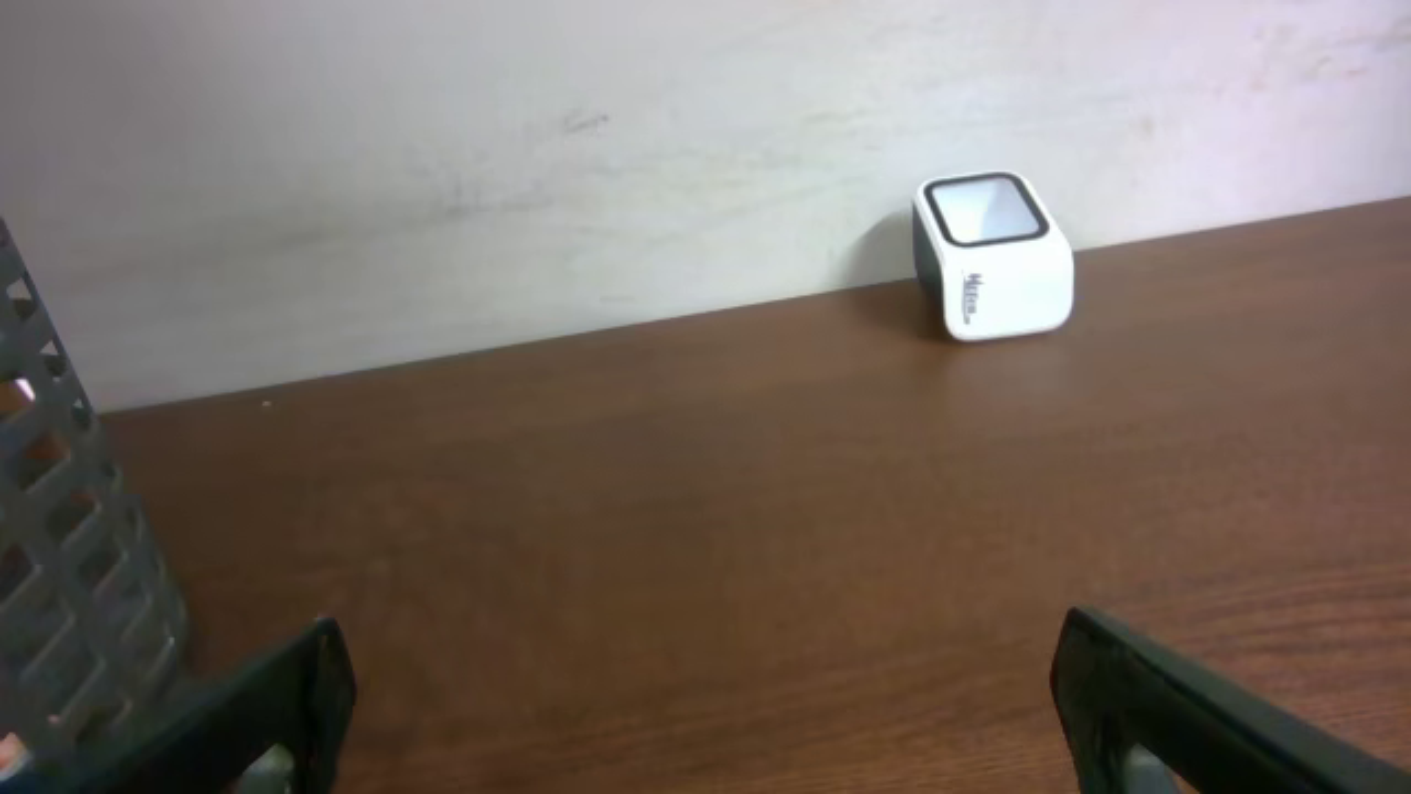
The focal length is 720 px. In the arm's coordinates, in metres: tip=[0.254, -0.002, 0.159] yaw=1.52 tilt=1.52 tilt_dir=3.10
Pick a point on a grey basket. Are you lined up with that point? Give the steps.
Grey basket: at (91, 598)
Where the gripper would land if lowered straight down: below the image
Offset right in the image ~ -0.236 m
Offset up in the image ~ 0.119 m
Image right, in the arm's axes = (cos(yaw), sin(yaw)) = (cos(1.52), sin(1.52)) = (0.051, 0.999)
Image up, in the arm's axes = (-sin(yaw), cos(yaw)) = (-0.999, 0.051)
Move = offset right * image right + offset up * image up = -0.236 * (0.051, 0.999) + 0.119 * (-0.999, 0.051) = (-0.131, -0.230) m
Goal = tip + move = (0.254, -0.002) + (-0.131, -0.230) = (0.123, -0.232) m
Length of the move = sqrt((-0.131)**2 + (-0.230)**2) = 0.265 m
Lined up (within 0.02 m)? 0.265 >= 0.02, so no
